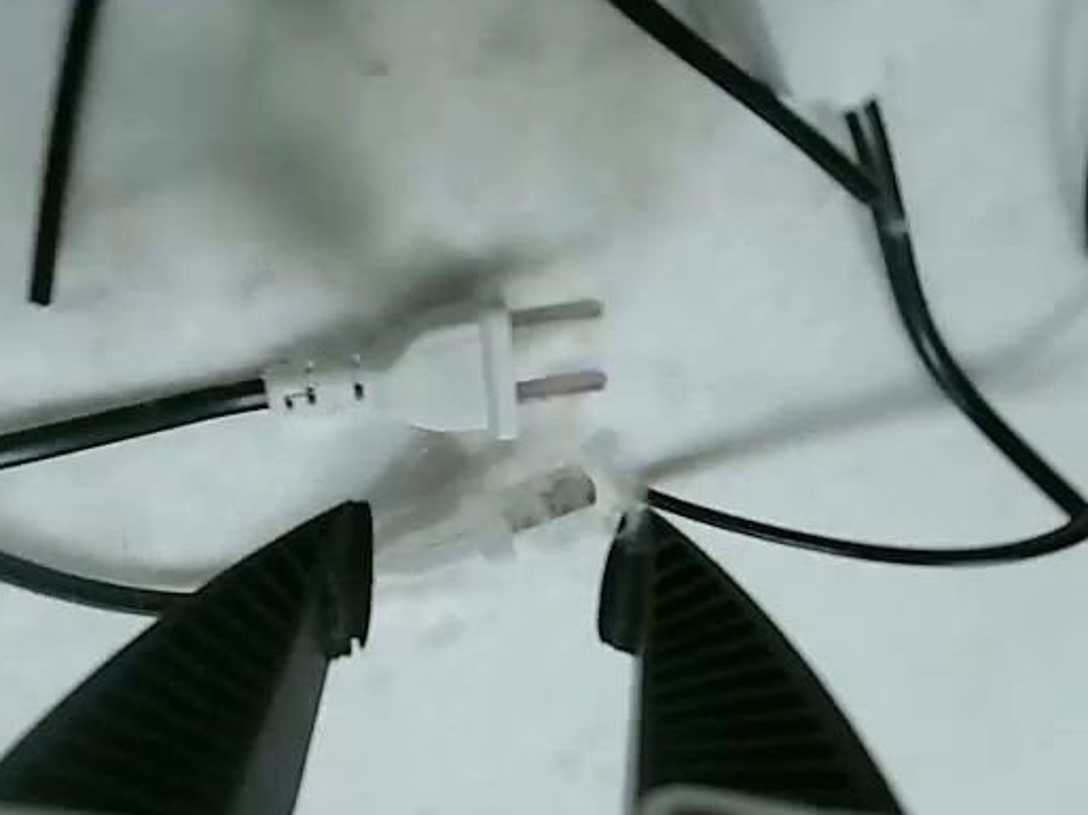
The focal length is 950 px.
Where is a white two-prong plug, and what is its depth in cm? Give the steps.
Location: (441, 377)
Edges: (431, 315), (437, 431)
Size in the image = sqrt((437 - 431)**2 + (431 - 315)**2) = 116 px
Real size ~ 1.9 cm
Depth = focal length * real size / size in the image = 950 * 1.9 / 116 = 15.6 cm
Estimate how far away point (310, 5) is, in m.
0.128
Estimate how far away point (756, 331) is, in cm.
17.8
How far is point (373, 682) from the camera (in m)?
0.188
